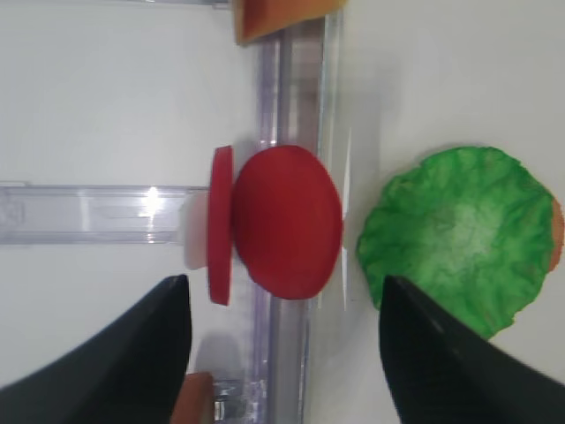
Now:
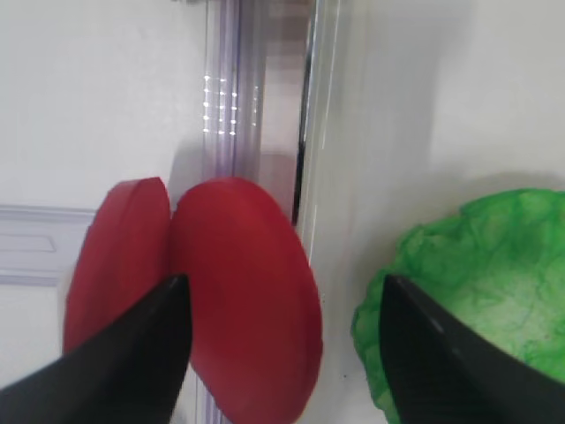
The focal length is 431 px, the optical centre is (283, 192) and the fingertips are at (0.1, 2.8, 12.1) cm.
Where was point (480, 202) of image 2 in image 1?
[432, 158]
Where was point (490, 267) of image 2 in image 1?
[443, 202]
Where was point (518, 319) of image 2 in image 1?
[466, 237]
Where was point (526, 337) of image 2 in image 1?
[473, 251]
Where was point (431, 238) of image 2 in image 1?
[403, 185]
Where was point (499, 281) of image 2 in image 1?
[450, 211]
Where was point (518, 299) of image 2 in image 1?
[464, 223]
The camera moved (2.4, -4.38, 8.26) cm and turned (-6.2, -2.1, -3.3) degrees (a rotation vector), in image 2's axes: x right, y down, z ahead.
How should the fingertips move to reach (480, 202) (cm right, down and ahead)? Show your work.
Same point in image 1: (432, 158)
Lens distortion: small
Corrected for the turn = (432, 158) rotated by (6.2, 2.1, 3.3) degrees = (455, 119)
Shift in y = 119 - 202 = -83 px
Pixels from centre = 119 - 192 = -73 px
Depth = (focal length * move down - pixels from centre * move ahead) / shift = (431 * (-4.38) - (-73) * 8.26) / (-83) = (-1887.78 - (-602.98)) / (-83) = -1284.8 / (-83) = 15.5 cm
Right of the camera = (x - centre x) * depth / focal length = (480 - 283) * 15.5 / 431 = 7.1 cm
Down from the camera = (y - centre y) * depth / focal length = (202 - 192) * 15.5 / 431 = 0.4 cm
From the fingertips = (right, down, depth) - fingertips = (7.1, 0.4, 15.5) - (0.1, 2.8, 12.1) = (7.0, -2.4, 3.4) cm
Would the fingertips close on that exact spot? no
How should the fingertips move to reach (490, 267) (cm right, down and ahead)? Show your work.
Same point in image 1: (443, 202)
Lens distortion: small
Corrected for the turn = (443, 202) rotated by (6.2, 2.1, 3.3) degrees = (462, 165)
Shift in y = 165 - 267 = -102 px
Pixels from centre = 165 - 192 = -27 px
Depth = (focal length * move down - pixels from centre * move ahead) / shift = (431 * (-4.38) - (-27) * 8.26) / (-102) = (-1887.78 - (-223.02)) / (-102) = -1664.76 / (-102) = 16.3 cm
Right of the camera = (x - centre x) * depth / focal length = (490 - 283) * 16.3 / 431 = 7.8 cm
Down from the camera = (y - centre y) * depth / focal length = (267 - 192) * 16.3 / 431 = 2.8 cm
From the fingertips = (right, down, depth) - fingertips = (7.8, 2.8, 16.3) - (0.1, 2.8, 12.1) = (7.7, 0.0, 4.2) cm
Would the fingertips close on that exact spot? no
